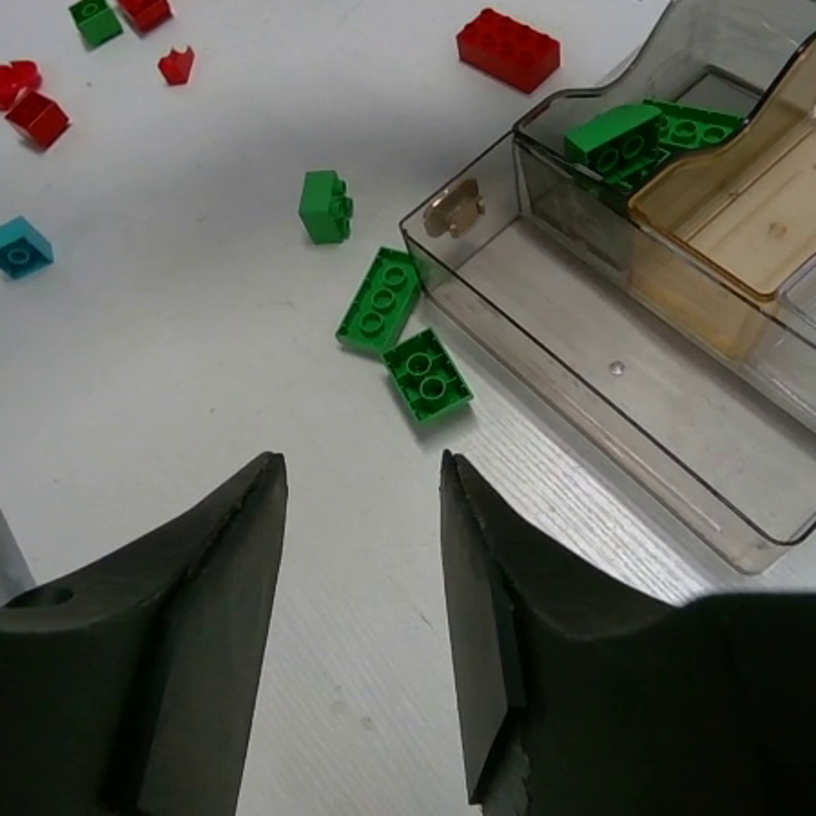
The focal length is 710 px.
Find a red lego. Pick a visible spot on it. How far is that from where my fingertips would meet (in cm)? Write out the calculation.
Where the fingertips would meet: pixel (362, 470), depth ≈ 14.9 cm
Red lego: pixel (503, 46), depth ≈ 45.7 cm
Ahead = object depth − fingertip depth = 45.7 − 14.9 = 30.8 cm
Right of the fingertips ≈ 7.8 cm
Down from the fingertips ≈ -24.0 cm
Distance = √(ahead² + right² + down²) = √(30.8² + 7.8² + (-24.0)²) = 39.8 cm
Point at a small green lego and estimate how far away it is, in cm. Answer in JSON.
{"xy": [95, 19], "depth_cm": 57.3}
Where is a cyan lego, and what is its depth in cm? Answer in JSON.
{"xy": [15, 245], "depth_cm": 47.4}
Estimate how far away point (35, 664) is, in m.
0.046
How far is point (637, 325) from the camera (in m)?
0.377
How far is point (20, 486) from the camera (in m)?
0.421
